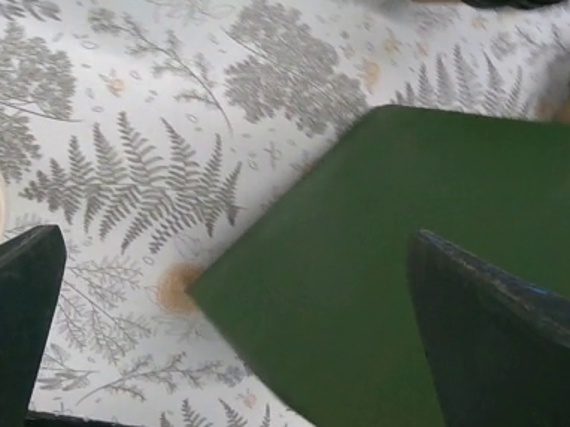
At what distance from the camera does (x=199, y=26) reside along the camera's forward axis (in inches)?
16.04

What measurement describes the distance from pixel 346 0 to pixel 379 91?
78 mm

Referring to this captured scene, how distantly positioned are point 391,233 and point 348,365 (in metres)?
0.081

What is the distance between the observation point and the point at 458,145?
1.117ft

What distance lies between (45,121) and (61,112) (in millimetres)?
12

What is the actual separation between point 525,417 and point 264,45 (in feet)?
1.228

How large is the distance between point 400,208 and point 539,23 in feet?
1.004

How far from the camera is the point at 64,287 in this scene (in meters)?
0.409

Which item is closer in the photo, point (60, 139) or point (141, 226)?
point (60, 139)

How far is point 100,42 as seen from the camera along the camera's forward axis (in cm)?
38.3

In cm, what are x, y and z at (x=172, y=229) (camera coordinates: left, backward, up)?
(8.4, -43.2, -1.1)

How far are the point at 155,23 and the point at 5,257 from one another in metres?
0.316

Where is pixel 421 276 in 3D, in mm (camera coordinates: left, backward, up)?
(-32, -141, -15)

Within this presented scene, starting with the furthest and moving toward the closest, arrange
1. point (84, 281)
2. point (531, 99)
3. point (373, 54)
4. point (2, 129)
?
point (531, 99) > point (373, 54) > point (84, 281) > point (2, 129)

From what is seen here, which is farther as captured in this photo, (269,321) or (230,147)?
(230,147)

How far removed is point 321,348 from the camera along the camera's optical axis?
0.290 metres

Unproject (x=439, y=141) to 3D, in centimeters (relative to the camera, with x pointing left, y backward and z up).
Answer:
(-9.2, -35.7, 4.4)

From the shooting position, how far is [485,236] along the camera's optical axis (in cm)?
27.2

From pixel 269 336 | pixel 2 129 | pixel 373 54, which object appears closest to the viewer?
pixel 269 336

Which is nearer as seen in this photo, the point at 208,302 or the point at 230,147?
the point at 208,302

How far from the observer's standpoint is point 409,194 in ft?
1.103

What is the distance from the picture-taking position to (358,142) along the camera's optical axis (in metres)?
0.431

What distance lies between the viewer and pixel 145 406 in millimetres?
455
